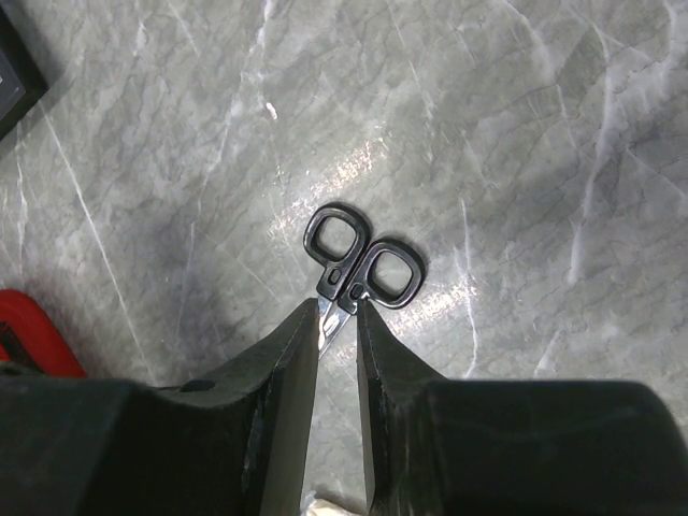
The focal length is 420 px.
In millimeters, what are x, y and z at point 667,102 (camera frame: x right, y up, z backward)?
(111, 54, -147)

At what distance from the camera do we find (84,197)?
10.59 inches

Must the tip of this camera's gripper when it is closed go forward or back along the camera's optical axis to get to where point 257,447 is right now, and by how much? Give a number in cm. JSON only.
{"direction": "back", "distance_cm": 9.3}

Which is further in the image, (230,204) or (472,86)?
(230,204)

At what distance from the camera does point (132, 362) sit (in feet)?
0.994

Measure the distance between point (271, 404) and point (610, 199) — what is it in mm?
155

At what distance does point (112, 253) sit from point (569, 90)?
0.273 m

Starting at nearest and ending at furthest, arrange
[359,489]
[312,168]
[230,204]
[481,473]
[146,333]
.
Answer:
[481,473] → [312,168] → [230,204] → [359,489] → [146,333]

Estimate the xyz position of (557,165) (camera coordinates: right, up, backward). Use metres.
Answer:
(0.081, 0.036, -0.165)

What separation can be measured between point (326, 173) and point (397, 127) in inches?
1.60

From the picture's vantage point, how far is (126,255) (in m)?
0.271

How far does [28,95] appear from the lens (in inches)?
9.44

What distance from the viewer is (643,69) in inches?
5.77

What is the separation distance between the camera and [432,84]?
0.173 meters

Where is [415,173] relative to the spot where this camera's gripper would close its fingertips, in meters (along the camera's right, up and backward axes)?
(0.033, 0.055, -0.038)

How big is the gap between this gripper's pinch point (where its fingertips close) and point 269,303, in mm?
100

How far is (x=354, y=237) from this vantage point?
0.208 meters

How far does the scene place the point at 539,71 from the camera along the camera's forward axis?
15.8 centimetres

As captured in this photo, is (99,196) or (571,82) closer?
(571,82)

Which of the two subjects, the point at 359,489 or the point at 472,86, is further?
the point at 359,489

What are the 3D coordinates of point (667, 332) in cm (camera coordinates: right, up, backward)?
(12.8, -3.1, -16.9)

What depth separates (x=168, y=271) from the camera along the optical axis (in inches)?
10.30

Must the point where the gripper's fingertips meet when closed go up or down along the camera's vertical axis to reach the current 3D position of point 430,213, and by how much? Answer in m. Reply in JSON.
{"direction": "up", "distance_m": 0.038}

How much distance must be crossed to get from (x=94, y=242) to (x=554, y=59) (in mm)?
283

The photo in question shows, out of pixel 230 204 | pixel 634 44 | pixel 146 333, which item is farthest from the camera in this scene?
pixel 146 333

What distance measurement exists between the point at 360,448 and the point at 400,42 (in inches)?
8.50

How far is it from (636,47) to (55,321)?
394 mm
